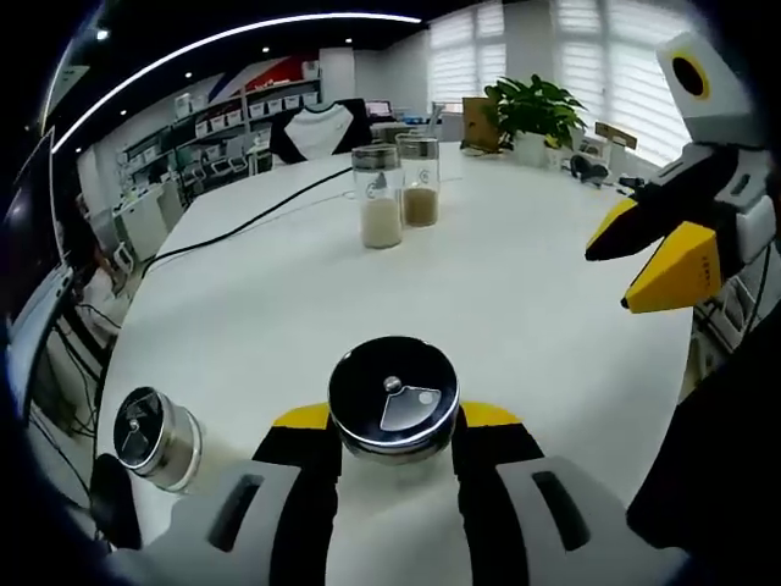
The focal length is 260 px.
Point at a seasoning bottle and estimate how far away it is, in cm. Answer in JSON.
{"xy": [378, 171], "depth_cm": 25.2}
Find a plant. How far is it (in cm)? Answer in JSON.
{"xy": [541, 109], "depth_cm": 60.4}
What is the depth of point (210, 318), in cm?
22.4
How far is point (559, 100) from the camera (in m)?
0.598
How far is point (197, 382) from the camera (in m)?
0.162
